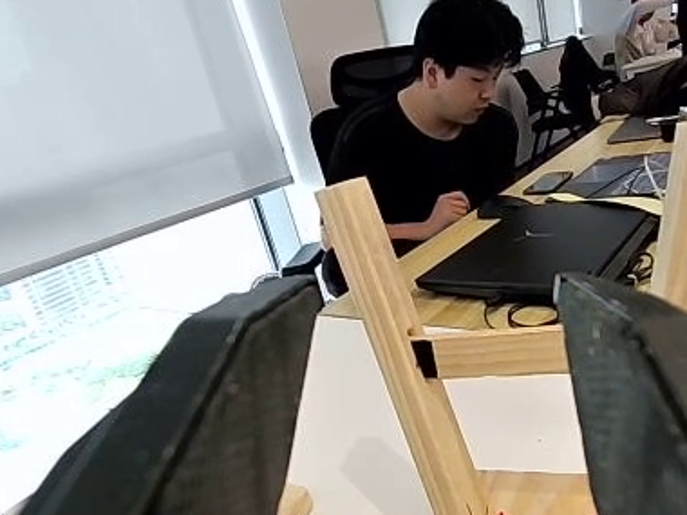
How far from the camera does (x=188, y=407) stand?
2.55 inches

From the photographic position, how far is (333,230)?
291mm

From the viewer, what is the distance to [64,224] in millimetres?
1524

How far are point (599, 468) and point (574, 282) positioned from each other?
0.029m

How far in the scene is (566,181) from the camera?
109.3 centimetres

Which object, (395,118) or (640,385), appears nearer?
(640,385)

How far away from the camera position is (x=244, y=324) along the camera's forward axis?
0.077m

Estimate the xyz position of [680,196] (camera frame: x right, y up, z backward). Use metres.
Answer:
(0.149, 0.027, -0.223)

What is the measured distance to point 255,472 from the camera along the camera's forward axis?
78 millimetres

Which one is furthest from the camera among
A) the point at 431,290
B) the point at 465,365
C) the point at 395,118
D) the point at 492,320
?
the point at 395,118

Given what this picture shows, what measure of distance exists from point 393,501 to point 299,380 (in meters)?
0.333

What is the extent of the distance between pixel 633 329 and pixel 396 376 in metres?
0.233

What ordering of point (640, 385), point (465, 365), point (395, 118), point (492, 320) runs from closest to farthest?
point (640, 385), point (465, 365), point (492, 320), point (395, 118)

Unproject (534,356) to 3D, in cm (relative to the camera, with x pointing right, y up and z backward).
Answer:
(9.8, -5.2, -27.2)

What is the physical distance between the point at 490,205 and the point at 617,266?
0.411m

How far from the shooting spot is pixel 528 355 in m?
0.272

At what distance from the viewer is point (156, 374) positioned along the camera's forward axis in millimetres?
70

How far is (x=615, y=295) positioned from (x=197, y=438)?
0.059 metres

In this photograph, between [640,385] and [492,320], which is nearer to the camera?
[640,385]

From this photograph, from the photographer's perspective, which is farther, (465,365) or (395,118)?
(395,118)

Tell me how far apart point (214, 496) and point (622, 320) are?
55 millimetres

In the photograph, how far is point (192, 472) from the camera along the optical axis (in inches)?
2.45

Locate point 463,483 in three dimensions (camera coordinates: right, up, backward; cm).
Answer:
(6.7, -12.7, -30.1)
